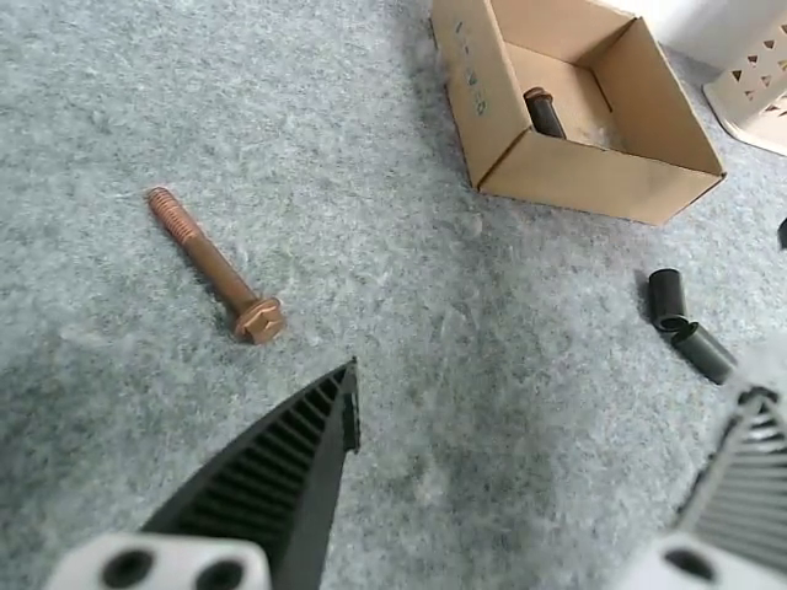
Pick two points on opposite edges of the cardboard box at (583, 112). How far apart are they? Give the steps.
Real span ≈ 15.9 cm
Edges: (451, 112), (694, 112)
Span in pixels = 694 - 451 = 243 px
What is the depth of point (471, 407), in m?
0.237
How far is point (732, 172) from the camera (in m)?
0.457
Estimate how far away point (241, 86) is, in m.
0.274
